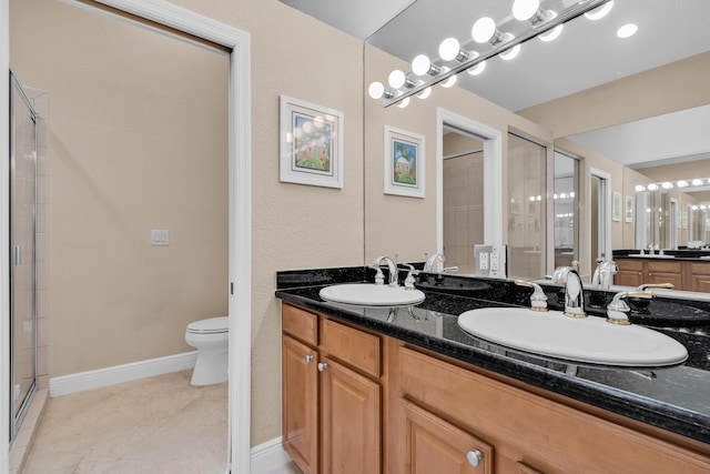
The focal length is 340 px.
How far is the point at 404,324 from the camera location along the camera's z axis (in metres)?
1.00

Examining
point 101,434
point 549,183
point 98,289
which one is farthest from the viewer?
point 98,289

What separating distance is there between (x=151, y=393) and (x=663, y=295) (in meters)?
2.83

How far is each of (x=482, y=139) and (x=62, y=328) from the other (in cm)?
288

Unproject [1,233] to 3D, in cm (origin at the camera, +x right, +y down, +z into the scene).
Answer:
(-117, -1, 114)

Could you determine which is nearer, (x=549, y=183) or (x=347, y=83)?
(x=549, y=183)

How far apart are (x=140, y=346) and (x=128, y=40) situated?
2.31m

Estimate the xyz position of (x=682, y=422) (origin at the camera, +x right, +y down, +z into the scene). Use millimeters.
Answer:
(461, 261, 483)

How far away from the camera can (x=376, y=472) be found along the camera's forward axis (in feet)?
3.54

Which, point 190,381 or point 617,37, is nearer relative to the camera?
point 617,37

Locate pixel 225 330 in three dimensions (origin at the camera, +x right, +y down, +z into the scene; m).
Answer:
(-0.93, 0.67, 2.48)

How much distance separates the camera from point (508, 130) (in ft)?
4.65

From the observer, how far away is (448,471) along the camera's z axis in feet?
2.76

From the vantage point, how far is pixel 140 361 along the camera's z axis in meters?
2.60

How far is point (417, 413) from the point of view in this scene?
3.06 ft

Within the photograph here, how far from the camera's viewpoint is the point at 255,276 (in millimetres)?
1588

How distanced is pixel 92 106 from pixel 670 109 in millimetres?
3185

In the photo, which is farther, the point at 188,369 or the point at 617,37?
the point at 188,369

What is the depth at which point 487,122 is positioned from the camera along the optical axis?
150 centimetres

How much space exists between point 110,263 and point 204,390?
1.15 meters

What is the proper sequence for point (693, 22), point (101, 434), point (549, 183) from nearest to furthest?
point (693, 22)
point (549, 183)
point (101, 434)

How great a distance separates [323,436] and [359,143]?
57.6 inches

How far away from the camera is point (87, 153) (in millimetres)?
2424
